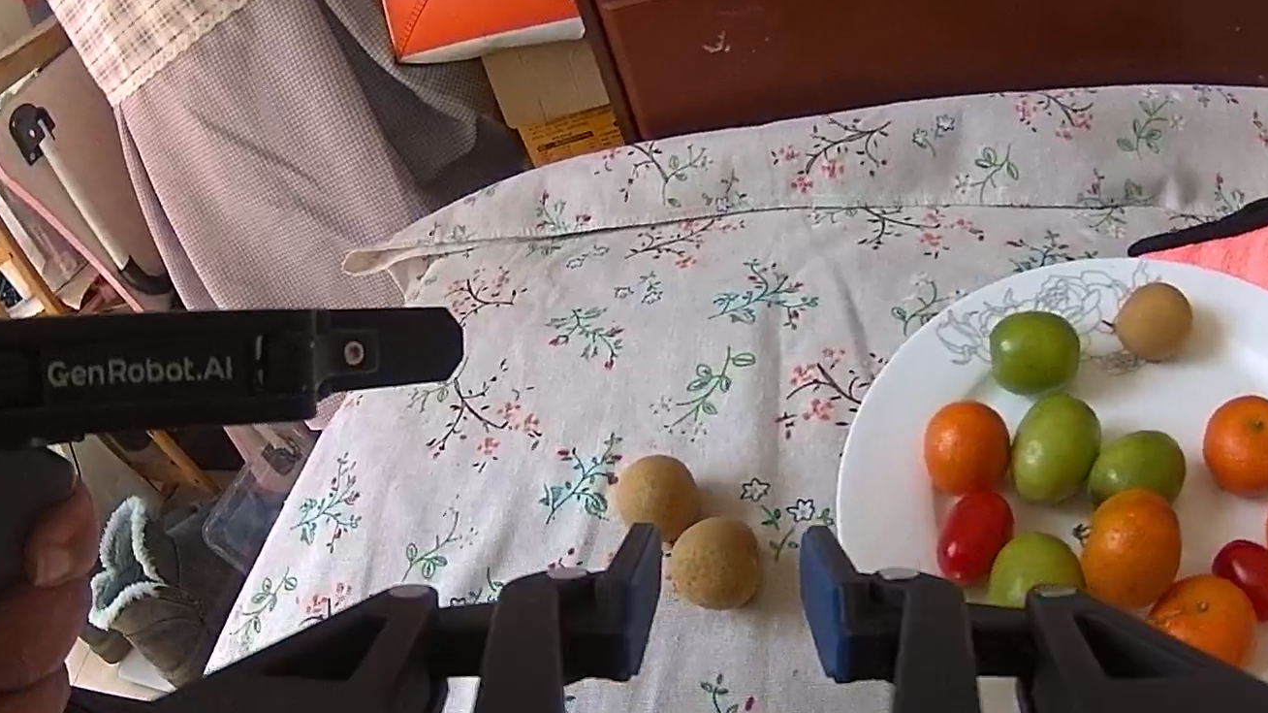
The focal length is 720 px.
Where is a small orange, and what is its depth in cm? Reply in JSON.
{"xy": [967, 436], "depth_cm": 20.4}
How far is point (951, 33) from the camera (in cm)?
32.9
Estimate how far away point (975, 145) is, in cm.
33.3
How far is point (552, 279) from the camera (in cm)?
37.2
